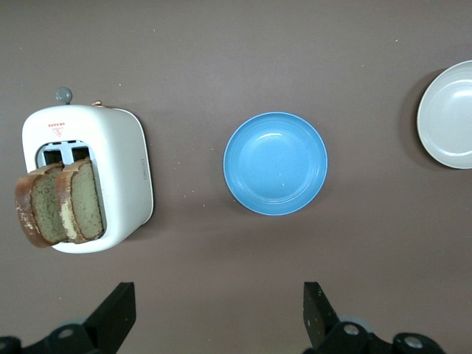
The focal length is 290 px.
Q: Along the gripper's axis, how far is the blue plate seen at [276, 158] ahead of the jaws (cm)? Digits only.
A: 40
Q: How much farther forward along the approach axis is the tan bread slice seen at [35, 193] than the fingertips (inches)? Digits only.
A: 8
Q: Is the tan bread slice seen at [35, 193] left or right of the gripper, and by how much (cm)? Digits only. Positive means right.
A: -25
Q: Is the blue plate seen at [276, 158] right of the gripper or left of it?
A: right
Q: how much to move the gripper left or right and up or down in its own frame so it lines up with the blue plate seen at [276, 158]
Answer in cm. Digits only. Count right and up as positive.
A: (8, 7)
